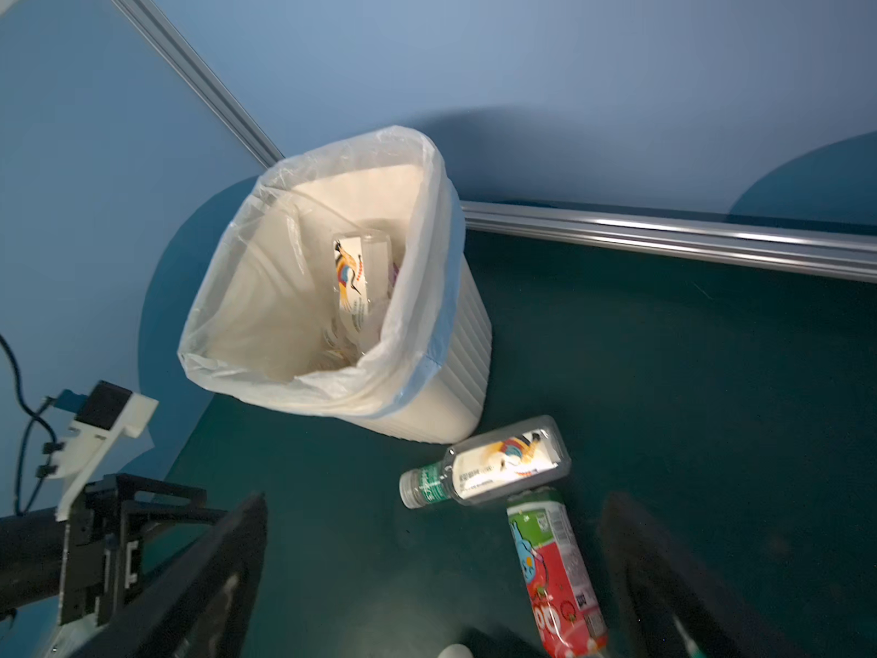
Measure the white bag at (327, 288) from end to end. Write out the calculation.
Real size ≈ 25.8 cm
Edges: (297, 413), (365, 134)
Size in pixels = √((365 − 297)² + (413 − 134)²) = 287 px
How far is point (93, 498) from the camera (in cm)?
28.0
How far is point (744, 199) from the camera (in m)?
0.395
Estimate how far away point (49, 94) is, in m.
0.504
